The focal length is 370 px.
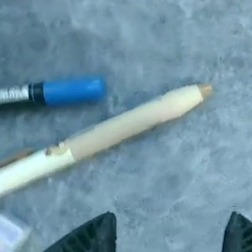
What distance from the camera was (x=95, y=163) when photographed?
0.585 feet

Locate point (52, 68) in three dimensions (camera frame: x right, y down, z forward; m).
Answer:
(-0.033, -0.026, 0.176)

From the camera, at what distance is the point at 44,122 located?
18.0cm

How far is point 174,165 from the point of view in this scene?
17.3 centimetres

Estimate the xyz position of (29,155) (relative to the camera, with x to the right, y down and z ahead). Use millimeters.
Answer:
(-46, 14, 181)

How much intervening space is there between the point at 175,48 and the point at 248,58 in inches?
1.25

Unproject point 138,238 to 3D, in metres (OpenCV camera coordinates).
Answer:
(0.006, 0.055, 0.180)

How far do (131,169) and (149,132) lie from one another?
1.9 cm

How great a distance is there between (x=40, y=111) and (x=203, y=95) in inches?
2.99

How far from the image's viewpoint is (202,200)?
0.17 m

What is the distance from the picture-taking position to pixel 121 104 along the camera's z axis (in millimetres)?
173

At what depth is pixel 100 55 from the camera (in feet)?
0.56

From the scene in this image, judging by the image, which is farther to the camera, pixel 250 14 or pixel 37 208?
pixel 37 208

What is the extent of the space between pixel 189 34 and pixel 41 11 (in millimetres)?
66

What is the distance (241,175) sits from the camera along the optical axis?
0.17 m

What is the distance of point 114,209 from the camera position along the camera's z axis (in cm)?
18.0

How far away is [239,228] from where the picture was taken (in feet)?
0.37

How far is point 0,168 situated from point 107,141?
5.6cm

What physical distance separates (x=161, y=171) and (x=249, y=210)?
4.5 centimetres
